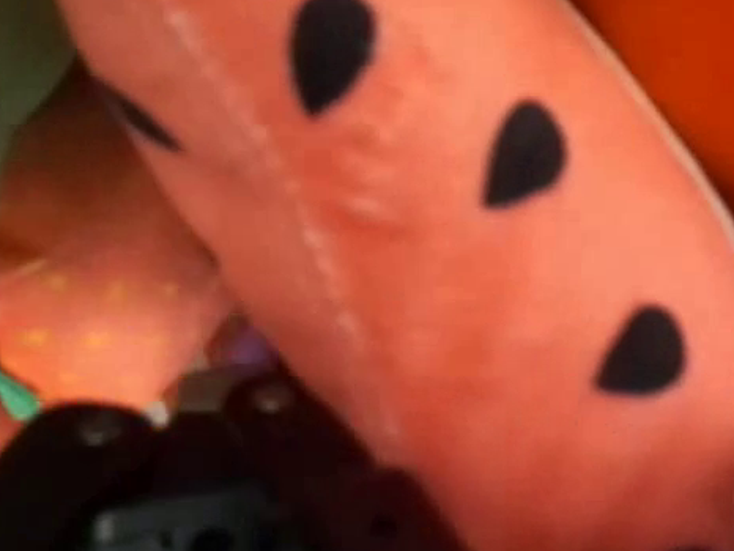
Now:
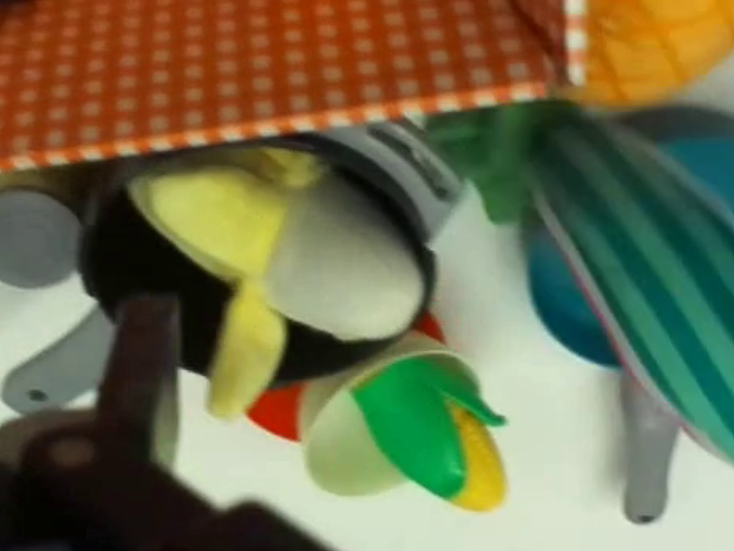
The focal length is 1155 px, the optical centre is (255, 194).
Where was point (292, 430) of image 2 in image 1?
out of view
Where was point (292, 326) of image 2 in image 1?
out of view
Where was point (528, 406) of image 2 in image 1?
out of view
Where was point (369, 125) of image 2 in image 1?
out of view
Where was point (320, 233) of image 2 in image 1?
out of view
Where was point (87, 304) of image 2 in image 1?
out of view
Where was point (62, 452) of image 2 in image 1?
on the gripper
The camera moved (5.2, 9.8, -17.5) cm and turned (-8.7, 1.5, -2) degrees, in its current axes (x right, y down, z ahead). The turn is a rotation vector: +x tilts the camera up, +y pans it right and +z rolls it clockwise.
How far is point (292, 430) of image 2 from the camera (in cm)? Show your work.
Same point in image 1: out of view, so can't triangulate
Depth ≈ 50.4 cm
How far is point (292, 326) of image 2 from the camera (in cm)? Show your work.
Same point in image 1: out of view, so can't triangulate
Depth ≈ 41.2 cm
